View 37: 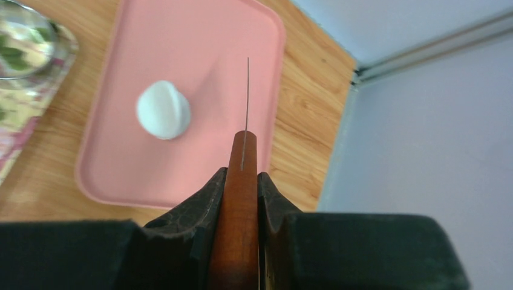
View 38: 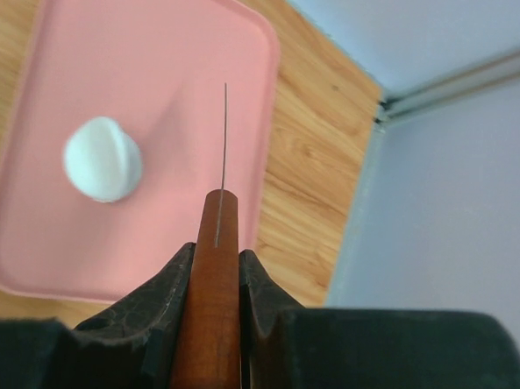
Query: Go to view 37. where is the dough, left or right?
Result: left
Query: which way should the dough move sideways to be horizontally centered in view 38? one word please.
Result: right
